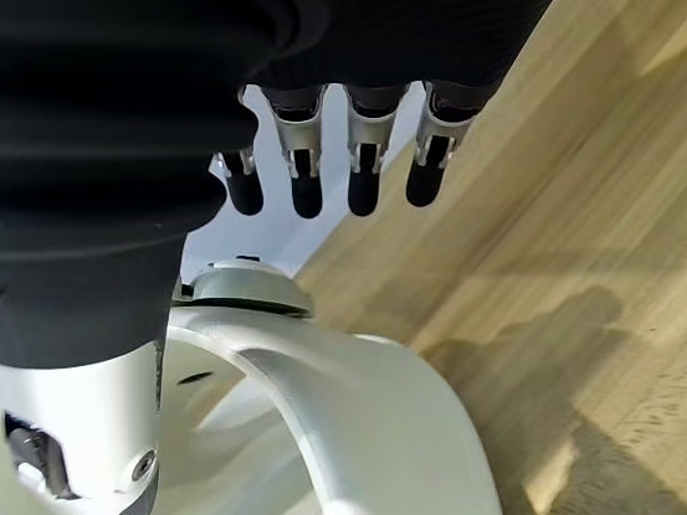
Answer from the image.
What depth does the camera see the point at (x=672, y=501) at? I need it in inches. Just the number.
4.9
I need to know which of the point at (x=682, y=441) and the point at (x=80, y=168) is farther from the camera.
point at (x=682, y=441)
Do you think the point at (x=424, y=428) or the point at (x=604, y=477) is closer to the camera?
point at (x=424, y=428)
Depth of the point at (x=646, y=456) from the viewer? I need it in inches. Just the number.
5.4
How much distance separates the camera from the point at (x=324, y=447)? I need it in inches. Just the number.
3.7
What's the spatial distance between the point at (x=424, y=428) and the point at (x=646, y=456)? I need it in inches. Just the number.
3.4
